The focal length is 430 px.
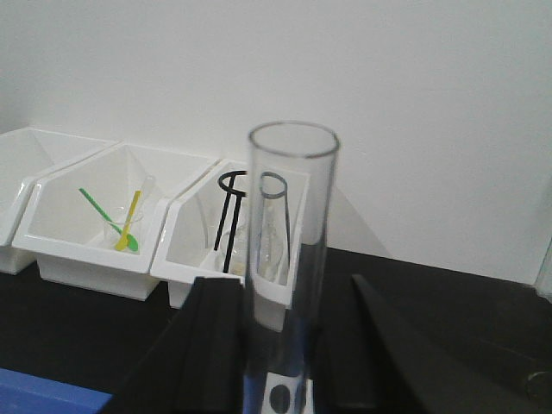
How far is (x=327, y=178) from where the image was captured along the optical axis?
9.9 centimetres

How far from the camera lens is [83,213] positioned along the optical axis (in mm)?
555

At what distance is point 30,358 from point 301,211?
0.389 metres

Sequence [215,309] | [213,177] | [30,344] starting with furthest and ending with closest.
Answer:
1. [213,177]
2. [30,344]
3. [215,309]

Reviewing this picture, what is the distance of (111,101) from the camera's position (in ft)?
2.074

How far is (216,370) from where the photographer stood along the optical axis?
0.252ft

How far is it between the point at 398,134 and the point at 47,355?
46.9 centimetres

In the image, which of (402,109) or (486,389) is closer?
(486,389)

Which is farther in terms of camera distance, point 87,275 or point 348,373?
point 87,275

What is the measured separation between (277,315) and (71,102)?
2.127ft

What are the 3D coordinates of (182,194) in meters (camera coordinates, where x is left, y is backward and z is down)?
(0.108, -0.495, -0.001)

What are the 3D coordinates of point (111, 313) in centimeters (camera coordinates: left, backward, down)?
(17.3, -45.6, 12.5)

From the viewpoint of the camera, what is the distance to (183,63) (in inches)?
23.32

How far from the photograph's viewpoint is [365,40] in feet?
1.771

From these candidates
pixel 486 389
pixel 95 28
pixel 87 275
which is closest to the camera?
pixel 486 389

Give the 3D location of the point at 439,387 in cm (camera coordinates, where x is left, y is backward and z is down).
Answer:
(-2.5, -6.7, 3.0)

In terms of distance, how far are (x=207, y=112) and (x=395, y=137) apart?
0.863 ft

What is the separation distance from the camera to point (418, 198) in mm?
597

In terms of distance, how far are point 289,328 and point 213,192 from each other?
1.544 feet

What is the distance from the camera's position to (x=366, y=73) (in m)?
0.553

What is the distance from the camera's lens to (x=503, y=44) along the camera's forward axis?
0.514 metres

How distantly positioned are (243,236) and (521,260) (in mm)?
391

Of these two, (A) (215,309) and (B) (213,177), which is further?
(B) (213,177)
